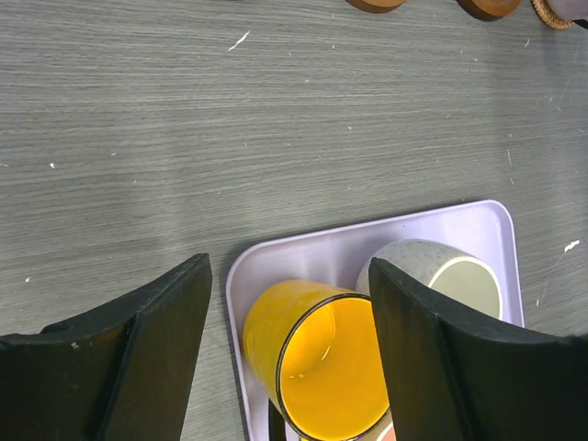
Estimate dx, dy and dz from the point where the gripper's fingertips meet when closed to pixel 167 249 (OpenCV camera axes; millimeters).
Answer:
(-87, 2, 103)

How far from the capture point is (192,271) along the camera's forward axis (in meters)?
0.123

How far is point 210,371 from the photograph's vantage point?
0.865 feet

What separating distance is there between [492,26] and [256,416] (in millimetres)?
450

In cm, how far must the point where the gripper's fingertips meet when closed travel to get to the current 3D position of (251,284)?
13.0

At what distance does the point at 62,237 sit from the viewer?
0.746 ft

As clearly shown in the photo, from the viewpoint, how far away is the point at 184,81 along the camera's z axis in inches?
10.16

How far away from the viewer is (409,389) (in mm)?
97

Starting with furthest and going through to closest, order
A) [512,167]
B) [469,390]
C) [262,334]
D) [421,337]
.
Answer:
[512,167] > [262,334] > [421,337] > [469,390]

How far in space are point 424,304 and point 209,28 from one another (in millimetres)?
258

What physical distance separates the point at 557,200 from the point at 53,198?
1.669 ft

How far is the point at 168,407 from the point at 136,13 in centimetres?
25.6

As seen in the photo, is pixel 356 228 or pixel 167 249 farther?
pixel 356 228

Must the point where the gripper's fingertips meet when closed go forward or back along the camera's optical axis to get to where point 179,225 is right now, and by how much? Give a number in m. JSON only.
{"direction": "forward", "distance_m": 0.107}

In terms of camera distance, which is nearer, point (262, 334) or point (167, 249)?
point (262, 334)

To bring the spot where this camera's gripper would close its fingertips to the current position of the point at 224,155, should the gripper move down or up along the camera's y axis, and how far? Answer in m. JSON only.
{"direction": "up", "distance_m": 0.066}

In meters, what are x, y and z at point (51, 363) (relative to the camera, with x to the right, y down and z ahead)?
(-0.035, 0.020, 0.051)

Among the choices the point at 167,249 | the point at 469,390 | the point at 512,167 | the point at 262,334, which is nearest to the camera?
the point at 469,390

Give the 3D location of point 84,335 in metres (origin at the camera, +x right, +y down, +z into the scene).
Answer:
(-0.039, 0.021, 0.065)

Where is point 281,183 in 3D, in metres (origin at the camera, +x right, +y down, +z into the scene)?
(-0.010, -0.031, 0.287)

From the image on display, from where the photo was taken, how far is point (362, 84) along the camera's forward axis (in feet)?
1.044

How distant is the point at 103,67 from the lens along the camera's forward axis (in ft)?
0.780

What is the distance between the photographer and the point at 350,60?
31.4cm

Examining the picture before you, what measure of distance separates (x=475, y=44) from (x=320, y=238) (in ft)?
0.898

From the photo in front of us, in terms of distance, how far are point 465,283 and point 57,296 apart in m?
0.285

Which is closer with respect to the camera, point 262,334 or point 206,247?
point 262,334

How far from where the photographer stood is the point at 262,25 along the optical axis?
0.925 feet
